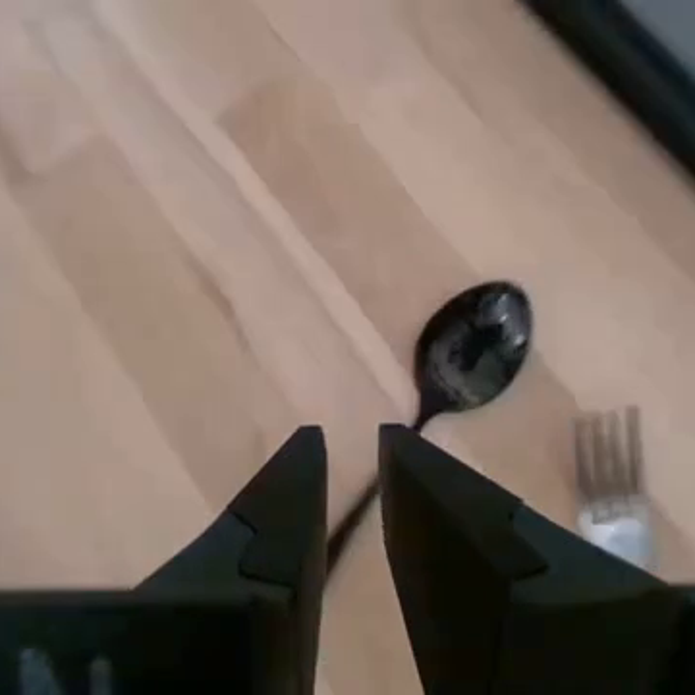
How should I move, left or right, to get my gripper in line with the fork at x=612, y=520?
It's right for the fork at x=612, y=520.
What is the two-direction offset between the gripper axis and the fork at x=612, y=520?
It's 10.0 centimeters right and 7.8 centimeters down.
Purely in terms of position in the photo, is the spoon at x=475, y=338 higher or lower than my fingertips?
In the photo, the spoon at x=475, y=338 appears higher than the fingertips.
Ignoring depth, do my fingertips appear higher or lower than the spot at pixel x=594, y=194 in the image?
The fingertips are lower in the image.
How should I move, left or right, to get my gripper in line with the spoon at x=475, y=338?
It's right for the spoon at x=475, y=338.
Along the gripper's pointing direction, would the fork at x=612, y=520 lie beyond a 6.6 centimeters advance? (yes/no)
Yes.
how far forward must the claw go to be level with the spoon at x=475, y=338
The spoon at x=475, y=338: 12.4 centimeters.
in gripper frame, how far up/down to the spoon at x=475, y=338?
You'd move 2.3 centimeters down.
